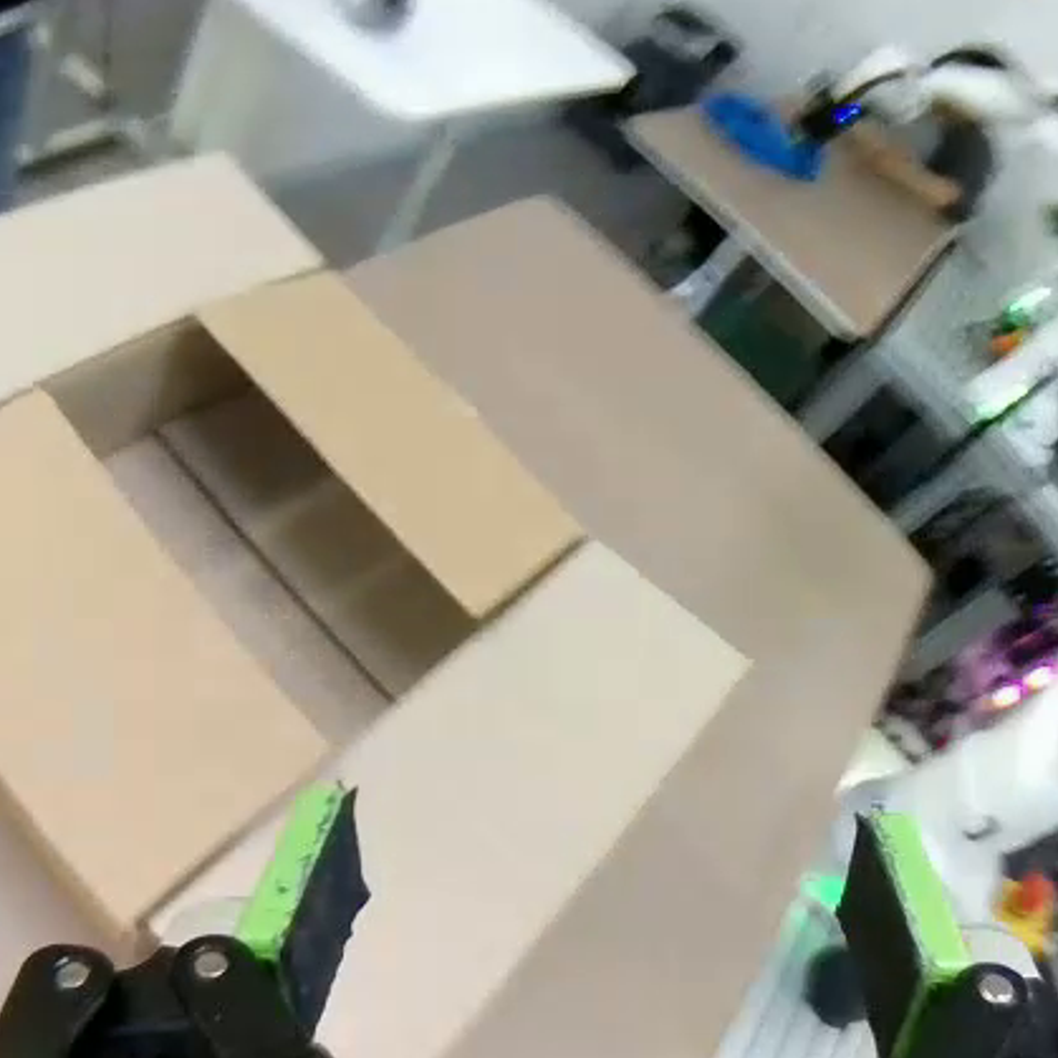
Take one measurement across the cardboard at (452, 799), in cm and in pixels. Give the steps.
Physical size ~ 12.5 cm
Endpoints: (368, 735), (574, 893)
Apparent size = sqrt((574 - 368)**2 + (893 - 735)**2) = 260 px
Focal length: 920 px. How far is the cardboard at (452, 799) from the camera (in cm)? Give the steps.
Depth = focal length * physical size / apparent size = 920 * 12.5 / 260 = 44.2 cm
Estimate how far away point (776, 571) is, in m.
0.800
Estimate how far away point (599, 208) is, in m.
2.452
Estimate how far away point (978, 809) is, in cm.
73.2
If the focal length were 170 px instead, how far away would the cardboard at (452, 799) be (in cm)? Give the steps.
Depth = focal length * physical size / apparent size = 170 * 12.5 / 260 = 8.2 cm
